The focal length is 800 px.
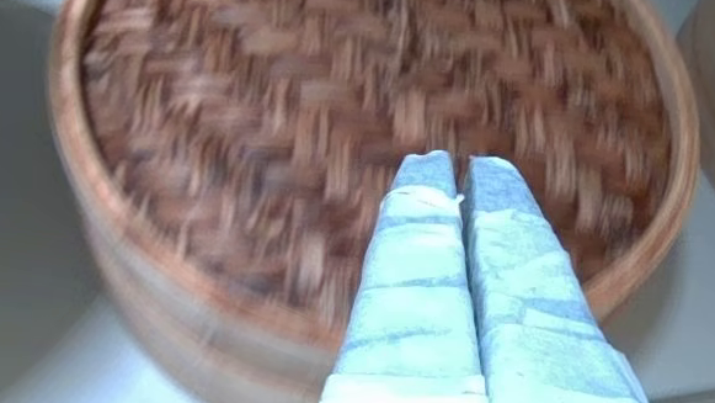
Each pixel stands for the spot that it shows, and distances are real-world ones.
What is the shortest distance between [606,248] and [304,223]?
0.381 feet

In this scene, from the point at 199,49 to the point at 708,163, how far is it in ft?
0.958

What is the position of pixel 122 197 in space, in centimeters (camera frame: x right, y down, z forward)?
(-8.1, -0.1, 28.3)

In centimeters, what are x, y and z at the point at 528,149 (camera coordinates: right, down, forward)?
(7.0, -2.1, 32.2)

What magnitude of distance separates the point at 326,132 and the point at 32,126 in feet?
0.621

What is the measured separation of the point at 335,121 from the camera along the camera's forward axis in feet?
1.041

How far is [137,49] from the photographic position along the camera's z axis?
32.2cm

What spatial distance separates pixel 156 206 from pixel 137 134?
31 millimetres

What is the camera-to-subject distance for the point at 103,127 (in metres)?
0.302

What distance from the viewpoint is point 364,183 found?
0.304 metres

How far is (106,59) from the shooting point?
31.8 cm

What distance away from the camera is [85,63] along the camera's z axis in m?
0.315

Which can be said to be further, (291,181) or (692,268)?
(692,268)

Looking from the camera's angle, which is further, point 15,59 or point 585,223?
point 15,59

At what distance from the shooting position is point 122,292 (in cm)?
32.6

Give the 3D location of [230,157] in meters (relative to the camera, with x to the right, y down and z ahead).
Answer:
(-0.047, -0.016, 0.303)

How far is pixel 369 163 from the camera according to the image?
0.309 metres

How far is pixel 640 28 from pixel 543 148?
0.306 feet

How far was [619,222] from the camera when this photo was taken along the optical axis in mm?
313

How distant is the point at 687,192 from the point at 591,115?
5.1 centimetres
